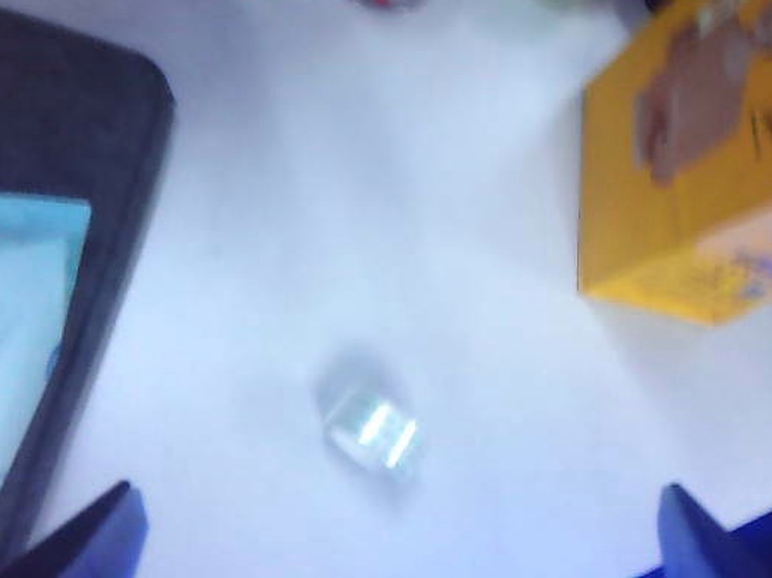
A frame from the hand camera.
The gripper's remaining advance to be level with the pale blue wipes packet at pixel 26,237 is 0.149 meters.
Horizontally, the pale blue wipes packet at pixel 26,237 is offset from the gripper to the left.
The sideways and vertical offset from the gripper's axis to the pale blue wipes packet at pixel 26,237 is 0.151 meters to the left and 0.047 meters down.
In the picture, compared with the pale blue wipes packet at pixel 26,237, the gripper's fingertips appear lower.
